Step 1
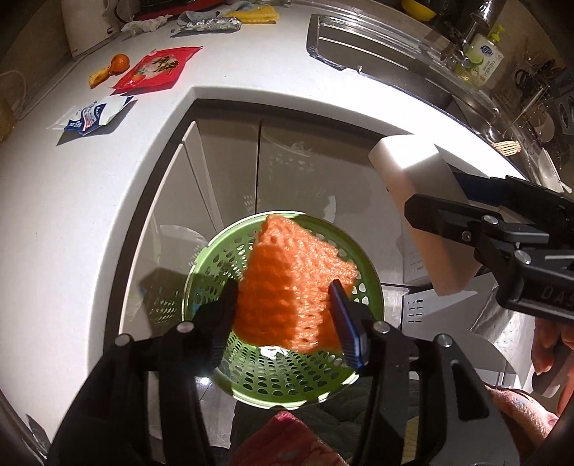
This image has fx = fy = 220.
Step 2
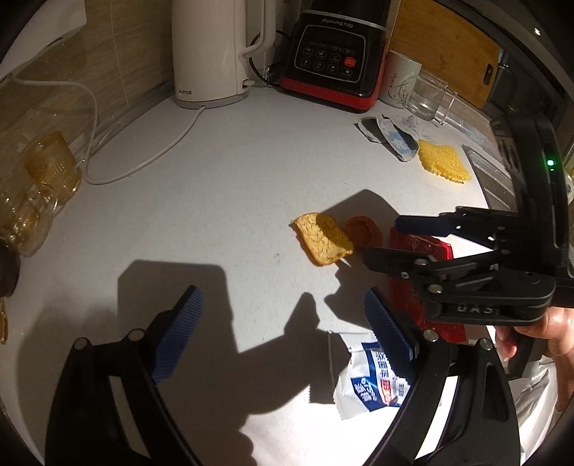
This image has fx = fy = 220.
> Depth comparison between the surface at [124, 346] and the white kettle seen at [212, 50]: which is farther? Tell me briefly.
I think the white kettle seen at [212, 50].
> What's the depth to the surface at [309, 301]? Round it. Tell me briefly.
I'd estimate 17 centimetres.
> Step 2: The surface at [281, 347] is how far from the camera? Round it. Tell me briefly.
It's roughly 15 centimetres from the lens.
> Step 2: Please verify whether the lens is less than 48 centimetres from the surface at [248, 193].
Yes.
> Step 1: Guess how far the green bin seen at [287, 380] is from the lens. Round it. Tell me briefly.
Maybe 30 centimetres.
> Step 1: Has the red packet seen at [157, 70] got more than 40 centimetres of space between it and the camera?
No.
